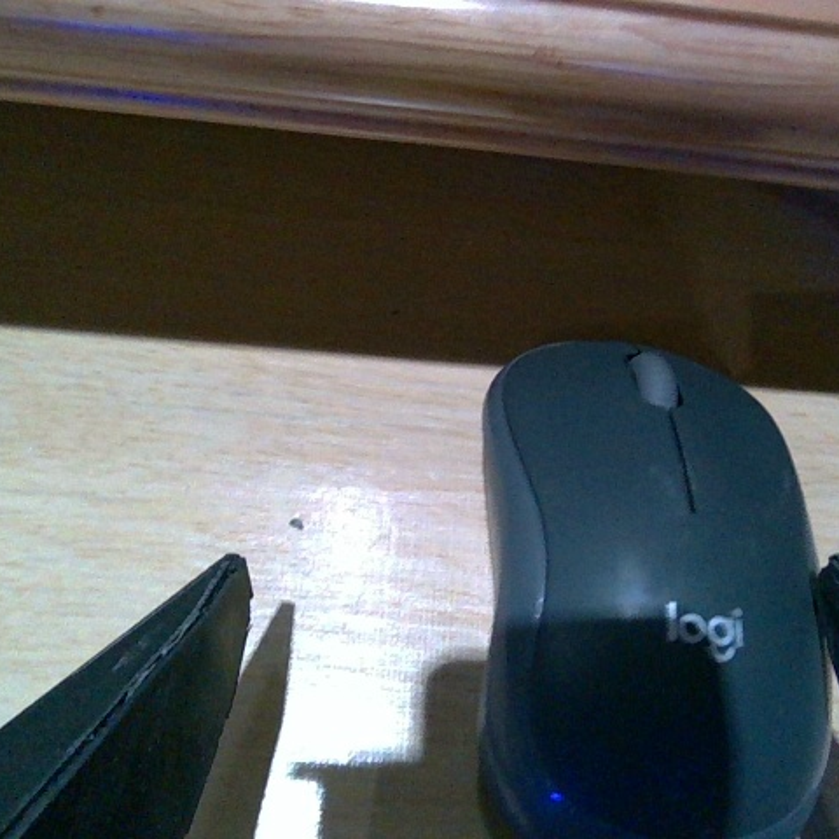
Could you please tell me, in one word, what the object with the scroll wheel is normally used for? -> Computing
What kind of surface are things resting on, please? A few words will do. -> A light wood-grained surface
depth of the dark grey mouse at [652, 577] -> 101 millimeters
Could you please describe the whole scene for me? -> A dark Logi computer mouse rests on a pale, wood-grained surface, with dark gripper fingers at the edges of the view. Behind it is a band of deep shadow, and a rounded, glossy wooden edge runs across the top. Bright light reflects off the surface near the mouse.
Give me the side offset to the dark grey mouse at [652, 577], measured from the fingertips. -> 19 millimeters right
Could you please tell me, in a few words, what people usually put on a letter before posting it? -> A postage stamp
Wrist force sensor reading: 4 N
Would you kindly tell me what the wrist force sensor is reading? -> The wrist force sensor is reading 4 N.
